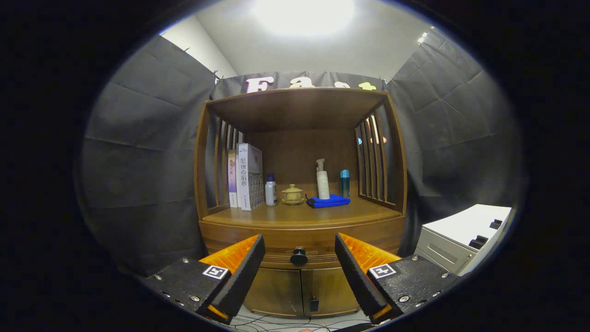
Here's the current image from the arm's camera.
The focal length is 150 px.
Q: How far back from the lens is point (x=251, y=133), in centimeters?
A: About 68.6 centimeters from the camera.
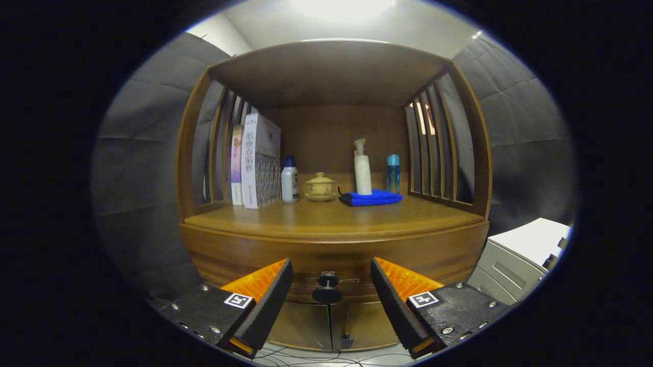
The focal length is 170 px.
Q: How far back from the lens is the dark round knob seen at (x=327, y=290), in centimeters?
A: About 15.2 centimeters from the camera.
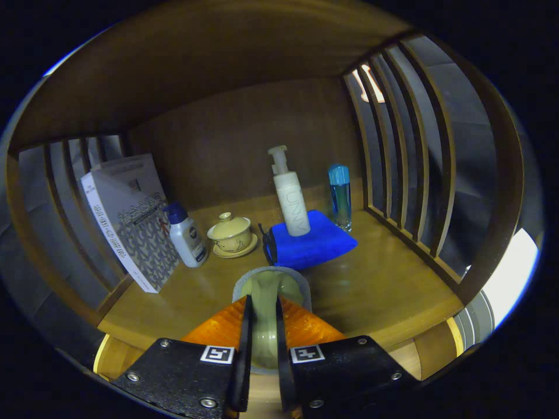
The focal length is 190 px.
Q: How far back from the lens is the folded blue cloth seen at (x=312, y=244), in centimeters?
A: About 29.6 centimeters from the camera.
